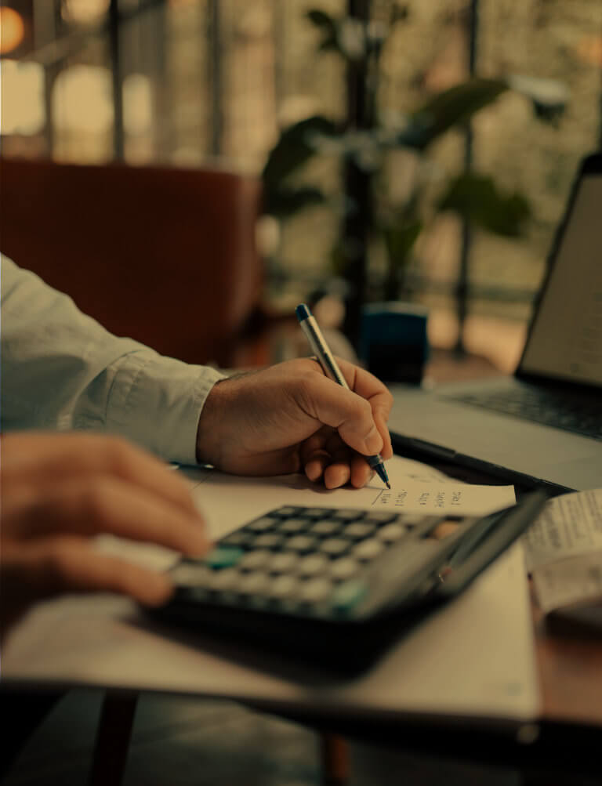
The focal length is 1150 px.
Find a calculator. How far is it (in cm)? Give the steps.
Pixel: (337, 576)
Edge pixels: (152, 610), (535, 516)
Apparent size = √((535 − 152)² + (610 − 516)²) = 394 px
Actual size ≈ 16.5 cm
Depth = focal length × actual size ÷ apparent size = 1150 × 16.5 ÷ 394 = 48.2 cm
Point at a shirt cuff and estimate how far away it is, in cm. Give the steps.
Pixel: (160, 403)
Edge pixels: (128, 355), (196, 462)
Apparent size = √((196 − 128)² + (462 − 355)²) = 127 px
Actual size ≈ 7.7 cm
Depth = focal length × actual size ÷ apparent size = 1150 × 7.7 ÷ 127 = 69.7 cm
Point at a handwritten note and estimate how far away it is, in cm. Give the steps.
Pixel: (300, 491)
Edge pixels: (194, 496), (513, 491)
Apparent size = √((513 − 194)² + (496 − 491)²) = 319 px
Actual size ≈ 17.5 cm
Depth = focal length × actual size ÷ apparent size = 1150 × 17.5 ÷ 319 = 63.1 cm
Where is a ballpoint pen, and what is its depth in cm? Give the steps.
Pixel: (332, 371)
Edge pixels: (299, 305), (389, 487)
Apparent size = √((389 − 299)² + (487 − 305)²) = 203 px
Actual size ≈ 12.5 cm
Depth = focal length × actual size ÷ apparent size = 1150 × 12.5 ÷ 203 = 70.8 cm
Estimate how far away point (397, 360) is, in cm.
97.1
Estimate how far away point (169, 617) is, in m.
0.480
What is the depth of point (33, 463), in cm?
46.9
